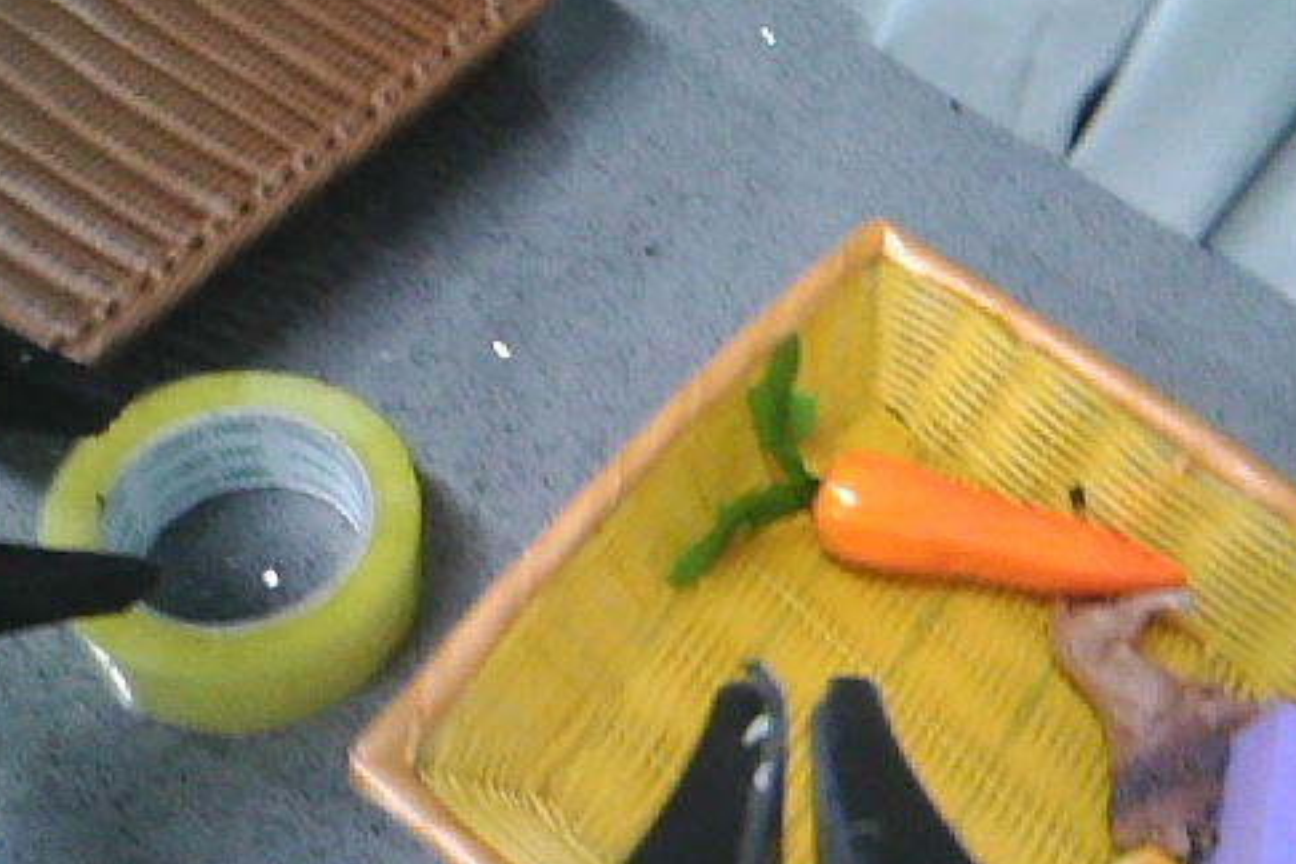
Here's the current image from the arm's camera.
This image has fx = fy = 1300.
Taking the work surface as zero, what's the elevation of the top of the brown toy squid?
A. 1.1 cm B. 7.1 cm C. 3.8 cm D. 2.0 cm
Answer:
C. 3.8 cm
